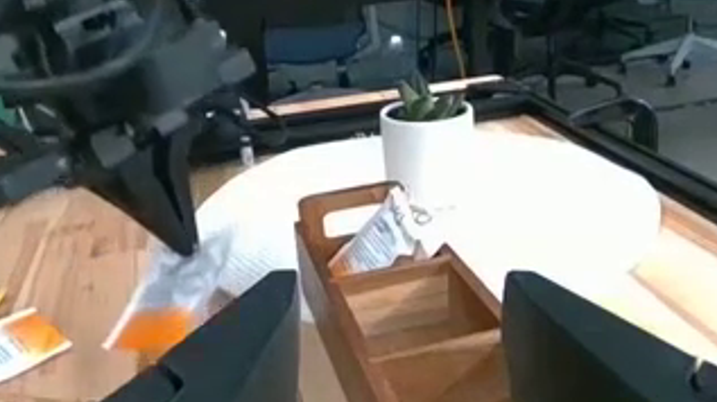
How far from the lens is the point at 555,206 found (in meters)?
0.574

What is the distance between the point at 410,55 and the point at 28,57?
2.979m

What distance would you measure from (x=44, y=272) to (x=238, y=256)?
149mm

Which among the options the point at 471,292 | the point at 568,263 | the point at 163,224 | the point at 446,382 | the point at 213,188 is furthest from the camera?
the point at 213,188

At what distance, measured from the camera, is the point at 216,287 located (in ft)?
1.649

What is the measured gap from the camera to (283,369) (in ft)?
0.294

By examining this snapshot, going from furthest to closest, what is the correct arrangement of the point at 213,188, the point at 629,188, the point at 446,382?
the point at 213,188, the point at 629,188, the point at 446,382

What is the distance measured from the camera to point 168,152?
412 millimetres

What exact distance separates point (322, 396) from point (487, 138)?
0.414 meters

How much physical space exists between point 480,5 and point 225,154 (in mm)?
2011

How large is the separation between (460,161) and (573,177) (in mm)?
104

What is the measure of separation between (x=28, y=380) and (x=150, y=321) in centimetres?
8.0

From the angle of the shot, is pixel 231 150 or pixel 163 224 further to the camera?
pixel 231 150

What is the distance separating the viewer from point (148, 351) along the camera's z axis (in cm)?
43.7

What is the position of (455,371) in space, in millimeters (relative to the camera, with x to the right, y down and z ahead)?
(46, 80, 350)

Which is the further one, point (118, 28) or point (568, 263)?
point (568, 263)

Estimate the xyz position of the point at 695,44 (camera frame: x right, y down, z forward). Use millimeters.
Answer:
(1719, -805, 3735)

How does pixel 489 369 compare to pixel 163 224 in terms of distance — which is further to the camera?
pixel 163 224

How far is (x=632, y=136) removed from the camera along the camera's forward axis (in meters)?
0.713

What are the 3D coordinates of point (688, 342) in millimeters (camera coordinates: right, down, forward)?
(180, 77, 405)

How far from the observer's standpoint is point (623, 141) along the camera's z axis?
0.672m

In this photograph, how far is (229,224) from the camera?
595mm

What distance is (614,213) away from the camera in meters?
0.548
